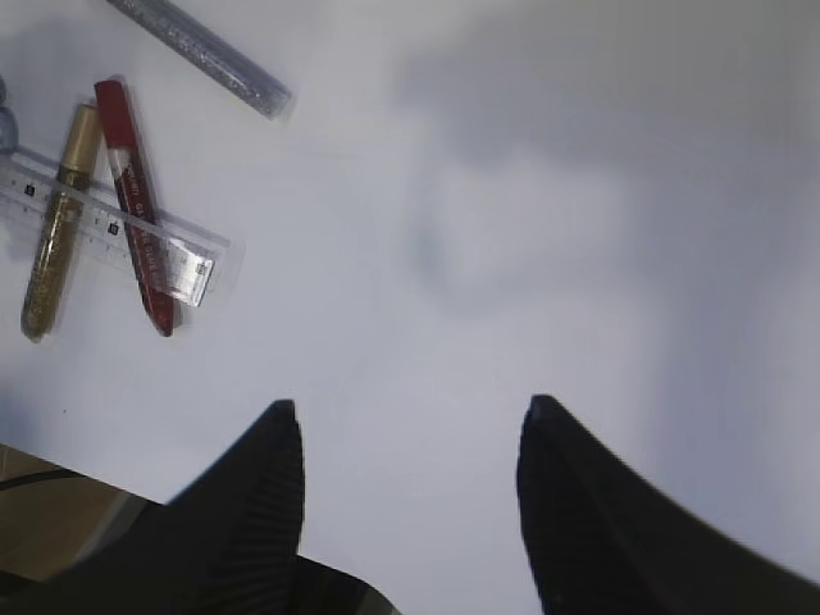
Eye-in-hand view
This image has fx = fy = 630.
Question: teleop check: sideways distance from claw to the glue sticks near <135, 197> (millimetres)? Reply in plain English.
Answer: I'd say 132 mm to the left.

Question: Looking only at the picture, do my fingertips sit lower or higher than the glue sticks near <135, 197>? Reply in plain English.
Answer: The fingertips are lower in the picture.

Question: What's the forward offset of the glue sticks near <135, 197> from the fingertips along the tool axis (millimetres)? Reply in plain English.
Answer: 210 mm from the fingertips.

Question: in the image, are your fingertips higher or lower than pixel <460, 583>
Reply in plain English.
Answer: The fingertips are higher in the image.

